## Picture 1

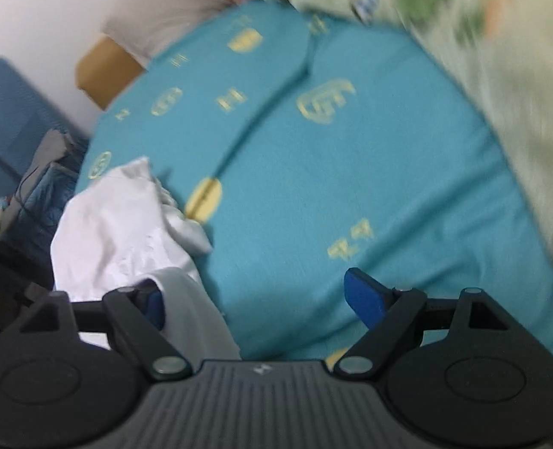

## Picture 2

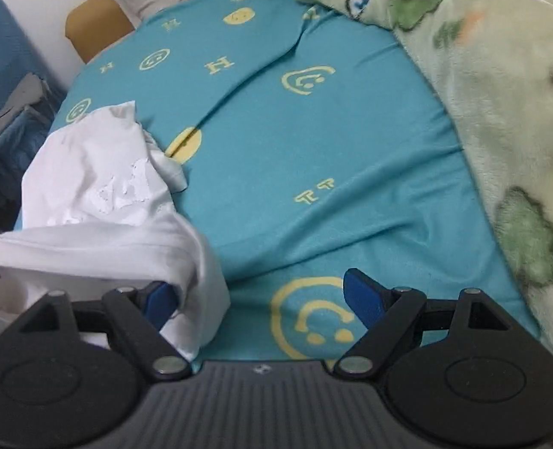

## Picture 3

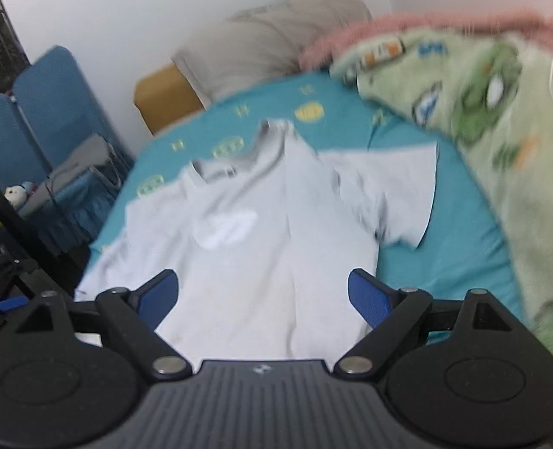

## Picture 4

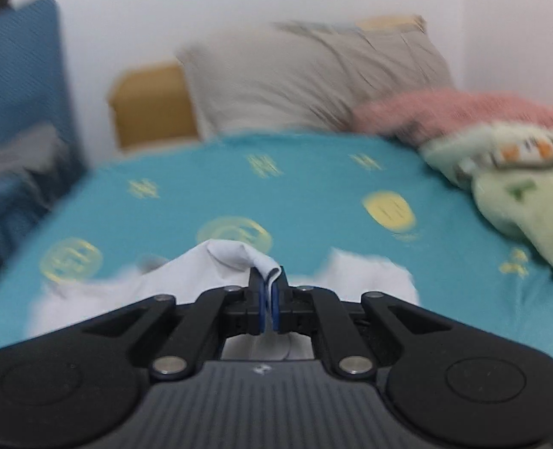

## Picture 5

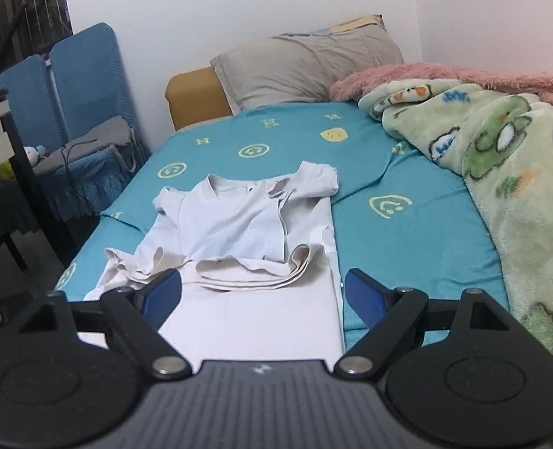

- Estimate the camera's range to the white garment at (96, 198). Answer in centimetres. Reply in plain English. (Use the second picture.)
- Measured from the camera, the white garment at (96, 198) is 27.9 centimetres away.
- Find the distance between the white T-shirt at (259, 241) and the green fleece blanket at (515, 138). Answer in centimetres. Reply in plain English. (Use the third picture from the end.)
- The distance of the white T-shirt at (259, 241) from the green fleece blanket at (515, 138) is about 33.1 centimetres.
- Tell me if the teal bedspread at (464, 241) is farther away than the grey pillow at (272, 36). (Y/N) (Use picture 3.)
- N
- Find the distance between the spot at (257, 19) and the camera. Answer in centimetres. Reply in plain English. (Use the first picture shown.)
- The camera is separated from the spot at (257, 19) by 60.1 centimetres.
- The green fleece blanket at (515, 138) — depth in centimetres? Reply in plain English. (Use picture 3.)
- From the lens, the green fleece blanket at (515, 138) is about 25.8 centimetres away.
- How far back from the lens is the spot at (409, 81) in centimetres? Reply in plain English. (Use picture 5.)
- The estimated depth of the spot at (409, 81) from the camera is 65.8 centimetres.
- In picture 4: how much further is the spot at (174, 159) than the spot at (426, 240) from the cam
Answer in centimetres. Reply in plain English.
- Depth-wise, the spot at (174, 159) exceeds the spot at (426, 240) by 22.3 centimetres.
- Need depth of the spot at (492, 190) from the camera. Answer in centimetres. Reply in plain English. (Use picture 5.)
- From where the picture was taken, the spot at (492, 190) is about 36.5 centimetres away.
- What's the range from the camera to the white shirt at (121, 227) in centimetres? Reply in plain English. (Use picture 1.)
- The camera sees the white shirt at (121, 227) at a depth of 30.4 centimetres.
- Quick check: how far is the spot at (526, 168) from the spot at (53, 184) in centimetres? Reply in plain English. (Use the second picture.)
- The straight-line distance between the spot at (526, 168) and the spot at (53, 184) is 46.0 centimetres.
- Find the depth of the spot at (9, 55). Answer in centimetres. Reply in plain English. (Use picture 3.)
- The depth at the spot at (9, 55) is 93.1 centimetres.
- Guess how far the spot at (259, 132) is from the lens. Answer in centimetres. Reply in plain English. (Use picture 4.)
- Measured from the camera, the spot at (259, 132) is 59.5 centimetres away.
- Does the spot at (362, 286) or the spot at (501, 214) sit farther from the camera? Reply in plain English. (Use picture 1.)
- In terms of distance to the camera, between the spot at (362, 286) and the spot at (501, 214) the larger belongs to the spot at (501, 214).
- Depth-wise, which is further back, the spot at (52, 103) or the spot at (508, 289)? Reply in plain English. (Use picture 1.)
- Seen from the camera, of the spot at (52, 103) and the spot at (508, 289) the further one is the spot at (52, 103).
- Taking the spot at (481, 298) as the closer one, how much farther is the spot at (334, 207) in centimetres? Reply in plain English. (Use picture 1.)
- Along the depth axis, the spot at (334, 207) lies beyond the spot at (481, 298) by 18.7 centimetres.
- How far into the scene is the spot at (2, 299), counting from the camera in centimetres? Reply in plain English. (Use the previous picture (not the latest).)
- The spot at (2, 299) is at a depth of 26.1 centimetres.
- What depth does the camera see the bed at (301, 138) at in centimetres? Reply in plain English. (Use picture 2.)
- Relative to the camera, the bed at (301, 138) sits at a depth of 32.5 centimetres.
